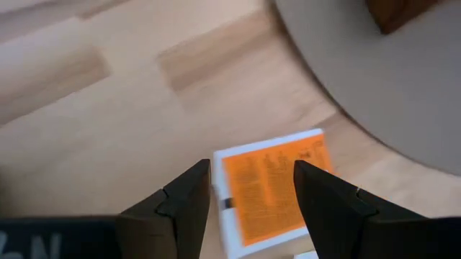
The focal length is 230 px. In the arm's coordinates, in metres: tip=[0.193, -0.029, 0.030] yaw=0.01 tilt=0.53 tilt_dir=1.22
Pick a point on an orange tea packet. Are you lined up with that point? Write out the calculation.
Orange tea packet: pixel (272, 188)
Going straight down, the gripper lands at: (235, 170)
Gap right in the image: about 0.024 m
Gap up in the image: about -0.012 m
Image right, in the arm's axes = (cos(yaw), sin(yaw)) = (cos(0.01), sin(0.01)) = (1.000, 0.010)
Image up, in the arm's axes = (-sin(yaw), cos(yaw)) = (-0.010, 1.000)
Move = gap right * image right + gap up * image up = 0.024 * (1.000, 0.010) + (-0.012) * (-0.010, 1.000) = (0.024, -0.012) m
Goal = tip + move = (0.193, -0.029) + (0.024, -0.012) = (0.217, -0.041) m
Length of the move = sqrt(0.024^2 + (-0.012)^2) = 0.027 m
Lined up (within 0.02 m)? 0.027 >= 0.02, so no
